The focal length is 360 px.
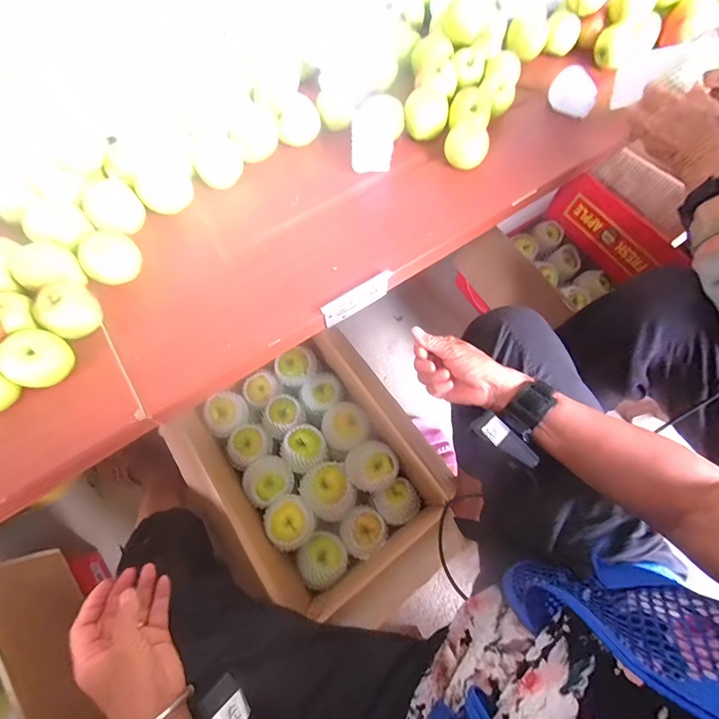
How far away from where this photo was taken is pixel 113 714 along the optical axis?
0.283 meters

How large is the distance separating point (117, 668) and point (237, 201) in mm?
537

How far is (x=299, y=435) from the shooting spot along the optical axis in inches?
24.20

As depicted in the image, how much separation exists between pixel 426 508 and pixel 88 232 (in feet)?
2.215

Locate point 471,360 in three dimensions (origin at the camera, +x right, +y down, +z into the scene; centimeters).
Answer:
(12.1, 0.1, 38.4)

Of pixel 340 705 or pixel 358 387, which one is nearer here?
pixel 340 705

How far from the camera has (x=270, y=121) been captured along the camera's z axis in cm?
52.3

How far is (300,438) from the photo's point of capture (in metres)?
0.616

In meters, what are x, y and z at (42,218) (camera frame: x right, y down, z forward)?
(-0.400, -0.178, 0.448)

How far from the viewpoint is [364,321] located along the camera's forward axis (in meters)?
0.889

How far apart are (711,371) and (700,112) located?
1.013 ft

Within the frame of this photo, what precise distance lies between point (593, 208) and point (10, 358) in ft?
3.368

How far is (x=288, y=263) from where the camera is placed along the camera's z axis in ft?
1.732

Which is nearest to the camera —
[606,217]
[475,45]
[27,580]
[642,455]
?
[642,455]

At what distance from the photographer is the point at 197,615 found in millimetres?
411

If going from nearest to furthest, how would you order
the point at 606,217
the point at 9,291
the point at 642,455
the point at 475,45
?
the point at 642,455 → the point at 9,291 → the point at 475,45 → the point at 606,217

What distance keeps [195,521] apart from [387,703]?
38.8cm

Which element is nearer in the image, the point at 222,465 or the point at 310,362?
the point at 222,465

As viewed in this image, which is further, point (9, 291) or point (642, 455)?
point (9, 291)

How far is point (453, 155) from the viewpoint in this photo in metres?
0.537

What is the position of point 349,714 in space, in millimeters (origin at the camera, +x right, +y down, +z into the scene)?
(-10, 353, 354)

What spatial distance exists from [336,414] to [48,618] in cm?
49.4

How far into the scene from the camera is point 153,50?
0.720 meters
